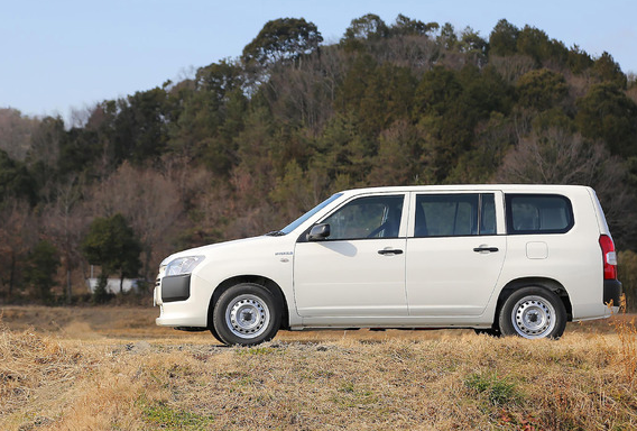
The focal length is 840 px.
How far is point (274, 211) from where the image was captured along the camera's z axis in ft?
213

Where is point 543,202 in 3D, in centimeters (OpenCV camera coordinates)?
(286, -16, 1067)

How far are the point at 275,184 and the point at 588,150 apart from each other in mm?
28377

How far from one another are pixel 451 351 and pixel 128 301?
4722 cm

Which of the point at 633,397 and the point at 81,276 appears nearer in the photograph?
the point at 633,397

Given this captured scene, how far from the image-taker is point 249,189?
76.6 meters

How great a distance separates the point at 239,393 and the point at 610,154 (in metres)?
58.0

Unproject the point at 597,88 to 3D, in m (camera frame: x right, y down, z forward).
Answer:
(23.23, -10.61, 70.04)

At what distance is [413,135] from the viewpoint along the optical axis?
6858 cm

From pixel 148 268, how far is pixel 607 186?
33145 millimetres

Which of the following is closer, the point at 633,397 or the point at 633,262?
the point at 633,397

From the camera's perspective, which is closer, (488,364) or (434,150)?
(488,364)

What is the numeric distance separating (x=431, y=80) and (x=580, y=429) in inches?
2732

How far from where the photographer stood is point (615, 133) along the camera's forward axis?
65307 mm

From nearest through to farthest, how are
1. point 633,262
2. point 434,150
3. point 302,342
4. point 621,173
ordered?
point 302,342 → point 633,262 → point 621,173 → point 434,150

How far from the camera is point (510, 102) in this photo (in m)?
76.6

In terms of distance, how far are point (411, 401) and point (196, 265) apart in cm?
343

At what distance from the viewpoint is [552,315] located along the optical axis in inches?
409

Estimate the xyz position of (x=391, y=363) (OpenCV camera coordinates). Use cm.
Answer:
(77, 155, 883)

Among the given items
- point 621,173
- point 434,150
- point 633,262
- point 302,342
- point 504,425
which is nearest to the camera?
point 504,425

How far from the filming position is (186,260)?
10.3m

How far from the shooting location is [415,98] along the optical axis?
246 feet

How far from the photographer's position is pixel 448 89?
246 feet
